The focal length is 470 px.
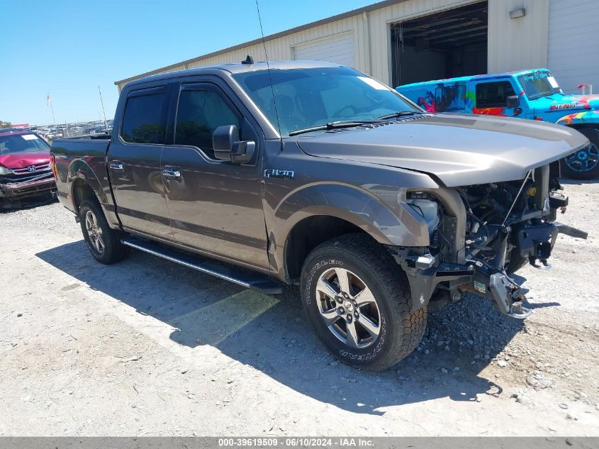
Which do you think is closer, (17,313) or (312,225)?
(312,225)

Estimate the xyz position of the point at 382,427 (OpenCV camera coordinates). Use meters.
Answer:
(0.47, 1.14, 2.64)

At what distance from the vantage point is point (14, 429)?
2.96 metres

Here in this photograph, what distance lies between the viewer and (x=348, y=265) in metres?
2.97

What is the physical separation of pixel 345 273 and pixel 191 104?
2.17 meters

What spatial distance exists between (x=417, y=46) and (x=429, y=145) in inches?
849

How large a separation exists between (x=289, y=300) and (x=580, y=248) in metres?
3.14

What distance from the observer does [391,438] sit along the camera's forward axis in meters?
2.55

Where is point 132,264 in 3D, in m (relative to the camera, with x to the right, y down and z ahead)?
(-2.12, 0.50, 5.95)

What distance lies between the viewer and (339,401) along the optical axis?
2.90m

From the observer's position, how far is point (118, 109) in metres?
5.23

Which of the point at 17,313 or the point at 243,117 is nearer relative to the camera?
the point at 243,117

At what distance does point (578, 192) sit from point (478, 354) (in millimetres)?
5586

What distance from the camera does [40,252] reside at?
23.2 feet

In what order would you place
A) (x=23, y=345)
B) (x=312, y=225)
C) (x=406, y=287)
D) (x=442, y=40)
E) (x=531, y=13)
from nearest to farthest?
(x=406, y=287) → (x=312, y=225) → (x=23, y=345) → (x=531, y=13) → (x=442, y=40)

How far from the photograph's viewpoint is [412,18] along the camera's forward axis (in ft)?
47.9

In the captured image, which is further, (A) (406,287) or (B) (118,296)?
(B) (118,296)

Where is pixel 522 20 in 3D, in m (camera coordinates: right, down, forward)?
(5.85, -5.35, 12.35)

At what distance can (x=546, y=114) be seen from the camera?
29.1 feet

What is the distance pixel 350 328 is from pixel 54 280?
4.13m

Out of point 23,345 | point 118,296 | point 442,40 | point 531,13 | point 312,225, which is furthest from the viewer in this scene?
point 442,40

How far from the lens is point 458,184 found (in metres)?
2.54

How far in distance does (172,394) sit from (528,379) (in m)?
2.29
